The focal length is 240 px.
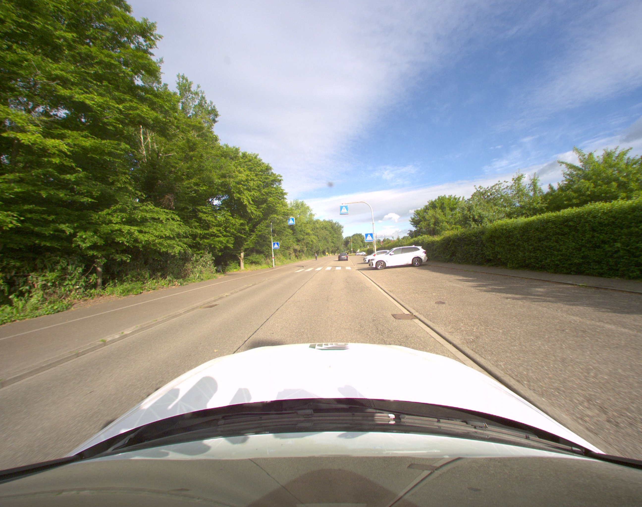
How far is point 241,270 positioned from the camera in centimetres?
2602

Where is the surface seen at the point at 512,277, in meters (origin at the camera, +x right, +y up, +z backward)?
(7.73, -1.04, -9.95)

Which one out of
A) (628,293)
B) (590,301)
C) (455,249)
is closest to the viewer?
(590,301)

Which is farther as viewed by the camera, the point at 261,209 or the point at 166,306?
the point at 261,209

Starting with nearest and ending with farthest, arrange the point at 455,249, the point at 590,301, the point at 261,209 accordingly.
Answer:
1. the point at 590,301
2. the point at 455,249
3. the point at 261,209

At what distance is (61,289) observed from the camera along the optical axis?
29.0ft

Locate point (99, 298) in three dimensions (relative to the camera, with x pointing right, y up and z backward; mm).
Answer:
(-9412, -1907, -9991)

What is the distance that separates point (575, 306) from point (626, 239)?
13.1 ft

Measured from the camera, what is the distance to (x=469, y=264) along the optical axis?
16.0 meters

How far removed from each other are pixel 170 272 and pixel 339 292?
1013cm

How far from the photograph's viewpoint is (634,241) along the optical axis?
6903 mm

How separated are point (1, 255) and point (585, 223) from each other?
65.6 feet

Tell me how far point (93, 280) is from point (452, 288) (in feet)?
47.0

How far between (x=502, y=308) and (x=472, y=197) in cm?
2665

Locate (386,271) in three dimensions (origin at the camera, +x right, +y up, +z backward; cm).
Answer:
(453, -141, -1794)

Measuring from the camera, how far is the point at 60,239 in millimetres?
9125

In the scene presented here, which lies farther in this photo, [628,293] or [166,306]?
[166,306]

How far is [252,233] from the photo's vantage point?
31069 millimetres

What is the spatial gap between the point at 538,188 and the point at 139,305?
1863 cm

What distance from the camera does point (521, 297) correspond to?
6.57 metres

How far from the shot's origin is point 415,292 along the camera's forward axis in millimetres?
8589

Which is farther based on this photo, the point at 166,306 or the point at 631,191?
the point at 631,191

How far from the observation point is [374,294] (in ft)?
29.4
